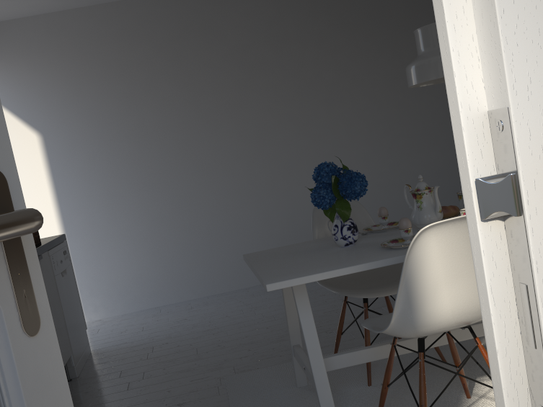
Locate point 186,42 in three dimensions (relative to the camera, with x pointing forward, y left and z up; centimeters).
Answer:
(540, 71, 135)

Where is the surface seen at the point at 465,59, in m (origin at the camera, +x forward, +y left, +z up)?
(0.36, -0.11, 0.08)

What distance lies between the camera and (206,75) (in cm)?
543

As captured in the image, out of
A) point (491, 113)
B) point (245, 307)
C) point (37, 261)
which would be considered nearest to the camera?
point (491, 113)

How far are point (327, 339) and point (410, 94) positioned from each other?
9.29ft

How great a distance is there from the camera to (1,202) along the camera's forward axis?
79 centimetres

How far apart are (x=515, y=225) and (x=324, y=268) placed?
1.91 metres

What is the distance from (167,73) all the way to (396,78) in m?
1.97

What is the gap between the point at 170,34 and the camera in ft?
17.6

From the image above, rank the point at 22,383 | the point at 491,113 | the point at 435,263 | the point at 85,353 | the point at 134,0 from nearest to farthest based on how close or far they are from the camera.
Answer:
the point at 491,113
the point at 22,383
the point at 435,263
the point at 85,353
the point at 134,0

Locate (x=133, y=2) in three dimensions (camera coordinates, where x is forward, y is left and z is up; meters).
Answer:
(5.32, 1.14, 1.66)

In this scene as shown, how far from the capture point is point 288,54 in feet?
18.1

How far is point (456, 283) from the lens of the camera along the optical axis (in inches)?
79.0

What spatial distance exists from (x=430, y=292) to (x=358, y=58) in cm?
393

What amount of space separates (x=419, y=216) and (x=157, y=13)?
353 centimetres

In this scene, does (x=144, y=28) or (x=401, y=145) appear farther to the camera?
(x=401, y=145)

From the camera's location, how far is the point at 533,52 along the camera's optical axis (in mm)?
339

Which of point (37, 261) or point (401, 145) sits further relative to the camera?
point (401, 145)

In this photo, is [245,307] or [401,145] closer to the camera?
[245,307]

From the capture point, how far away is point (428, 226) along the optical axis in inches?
75.5

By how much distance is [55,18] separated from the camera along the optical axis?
5.24 metres

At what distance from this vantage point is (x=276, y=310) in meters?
4.53

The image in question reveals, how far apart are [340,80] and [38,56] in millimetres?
2527
